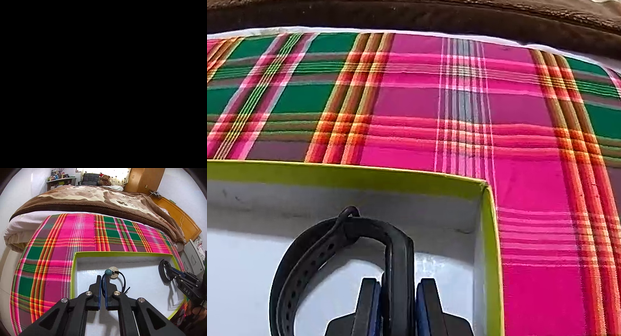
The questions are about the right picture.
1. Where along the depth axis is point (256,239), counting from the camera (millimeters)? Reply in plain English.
Looks like 143 mm.
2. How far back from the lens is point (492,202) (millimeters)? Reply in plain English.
The depth is 122 mm.
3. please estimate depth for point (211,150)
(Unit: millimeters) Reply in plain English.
Estimated at 186 mm.
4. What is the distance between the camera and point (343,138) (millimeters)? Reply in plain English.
About 191 mm from the camera.
